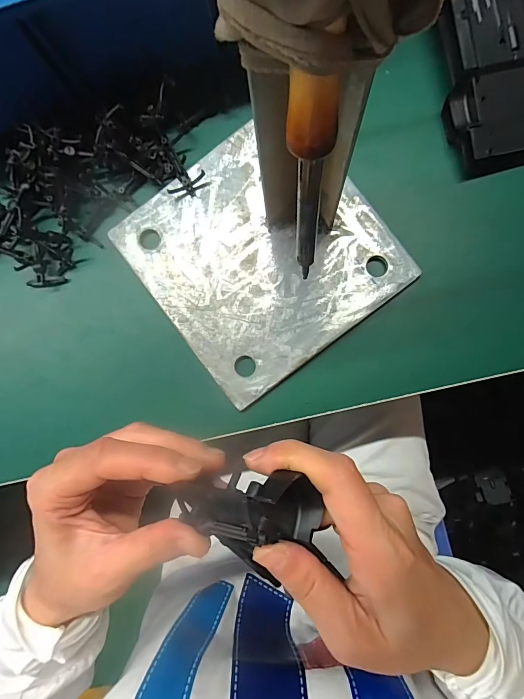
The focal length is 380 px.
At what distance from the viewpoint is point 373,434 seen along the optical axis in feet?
1.462

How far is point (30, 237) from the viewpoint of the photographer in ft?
1.140

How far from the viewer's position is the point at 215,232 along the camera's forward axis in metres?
0.342

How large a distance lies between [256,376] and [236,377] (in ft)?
0.058

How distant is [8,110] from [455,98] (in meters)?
0.357

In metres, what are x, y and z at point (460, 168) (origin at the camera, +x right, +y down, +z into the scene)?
(0.170, -0.153, 0.331)

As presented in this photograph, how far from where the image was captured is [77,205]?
361mm

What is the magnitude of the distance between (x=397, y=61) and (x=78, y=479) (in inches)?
15.84

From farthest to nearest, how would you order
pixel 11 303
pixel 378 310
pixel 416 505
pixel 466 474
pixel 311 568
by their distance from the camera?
pixel 466 474
pixel 416 505
pixel 11 303
pixel 378 310
pixel 311 568

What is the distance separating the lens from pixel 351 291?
1.073 feet

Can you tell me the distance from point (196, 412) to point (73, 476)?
15.4cm

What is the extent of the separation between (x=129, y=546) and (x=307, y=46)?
0.734 feet

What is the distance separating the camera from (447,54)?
1.069ft

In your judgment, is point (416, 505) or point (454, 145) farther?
point (416, 505)

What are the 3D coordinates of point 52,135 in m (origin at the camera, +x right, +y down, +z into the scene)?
(-0.168, -0.172, 0.325)

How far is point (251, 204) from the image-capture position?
341 millimetres

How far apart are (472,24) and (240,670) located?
0.488m

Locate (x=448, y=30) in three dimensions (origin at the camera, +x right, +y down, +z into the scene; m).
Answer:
(0.150, -0.255, 0.318)

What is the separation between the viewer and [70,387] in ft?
1.148

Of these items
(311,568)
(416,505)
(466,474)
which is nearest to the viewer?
(311,568)

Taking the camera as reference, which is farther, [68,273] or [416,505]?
[416,505]

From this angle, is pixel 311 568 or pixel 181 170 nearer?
pixel 311 568

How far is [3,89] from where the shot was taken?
0.983ft
